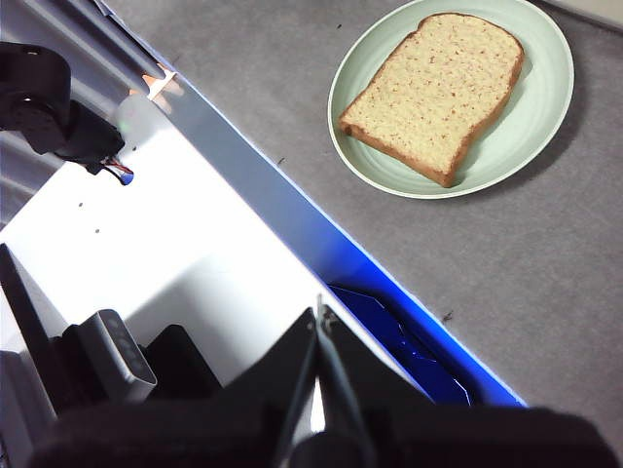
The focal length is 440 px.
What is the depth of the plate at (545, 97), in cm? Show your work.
Actual size ≈ 20.4 cm
Edges: (328, 99), (570, 99)
Size in the image = 570 - 328 = 242 px
Distance = focal length · actual size / size in the image = 440 · 20.4 / 242 = 37.1 cm
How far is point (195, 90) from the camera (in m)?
0.510
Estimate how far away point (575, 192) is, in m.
0.326
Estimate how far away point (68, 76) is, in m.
0.411
